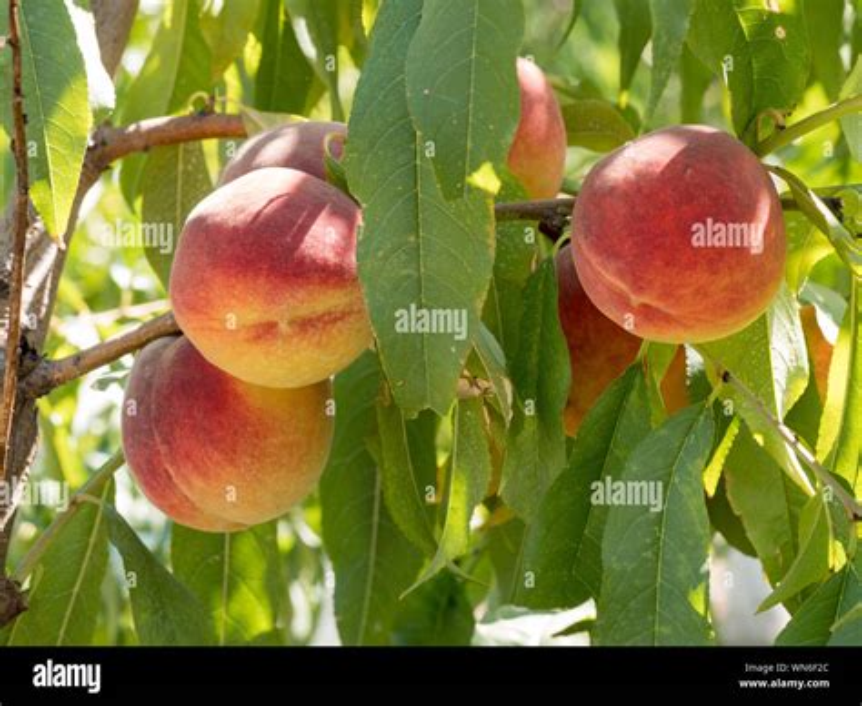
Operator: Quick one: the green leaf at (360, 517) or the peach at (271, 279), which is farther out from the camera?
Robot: The green leaf.
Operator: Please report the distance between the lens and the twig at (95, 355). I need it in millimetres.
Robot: 858 millimetres.
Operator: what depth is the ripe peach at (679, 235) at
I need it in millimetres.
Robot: 786 millimetres.
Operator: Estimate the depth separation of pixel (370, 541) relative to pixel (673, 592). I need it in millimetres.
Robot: 202 millimetres.
